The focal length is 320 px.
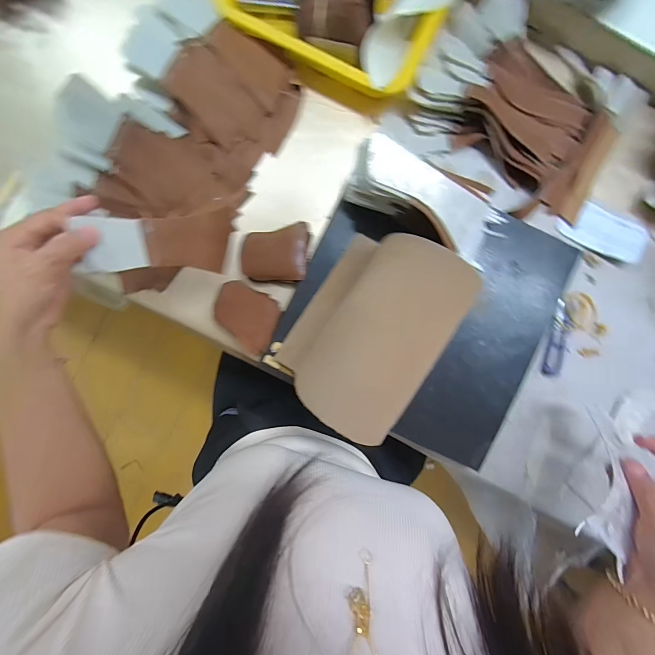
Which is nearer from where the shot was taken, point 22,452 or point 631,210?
point 22,452

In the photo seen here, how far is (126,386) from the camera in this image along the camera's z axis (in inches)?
46.86

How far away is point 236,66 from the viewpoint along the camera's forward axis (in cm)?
38.6

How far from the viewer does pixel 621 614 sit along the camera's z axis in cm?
31.5

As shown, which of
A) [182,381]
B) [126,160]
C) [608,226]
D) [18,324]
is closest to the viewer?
[18,324]

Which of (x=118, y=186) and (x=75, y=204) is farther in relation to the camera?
(x=118, y=186)

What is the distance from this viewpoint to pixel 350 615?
18.2 cm

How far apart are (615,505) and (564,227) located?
0.319 metres

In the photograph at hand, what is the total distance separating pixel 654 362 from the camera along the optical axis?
42.8 centimetres

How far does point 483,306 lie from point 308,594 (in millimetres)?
346

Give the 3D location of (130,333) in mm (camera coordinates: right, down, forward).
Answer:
(-712, 21, 1175)

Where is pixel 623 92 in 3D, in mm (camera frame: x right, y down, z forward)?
(369, -293, 405)

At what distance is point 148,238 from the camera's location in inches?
12.43

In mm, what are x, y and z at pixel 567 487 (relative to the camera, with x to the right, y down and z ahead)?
(312, 208, 422)

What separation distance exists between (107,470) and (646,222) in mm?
702

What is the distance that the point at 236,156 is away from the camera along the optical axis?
0.415 m

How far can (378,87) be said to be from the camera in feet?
1.219

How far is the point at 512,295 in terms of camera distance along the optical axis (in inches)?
15.85

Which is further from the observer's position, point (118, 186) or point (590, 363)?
point (590, 363)

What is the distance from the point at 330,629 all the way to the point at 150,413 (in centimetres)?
127.5

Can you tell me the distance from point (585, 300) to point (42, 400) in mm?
612

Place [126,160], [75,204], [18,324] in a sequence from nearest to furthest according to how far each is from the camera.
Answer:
[18,324]
[75,204]
[126,160]

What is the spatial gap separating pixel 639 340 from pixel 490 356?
20.8cm
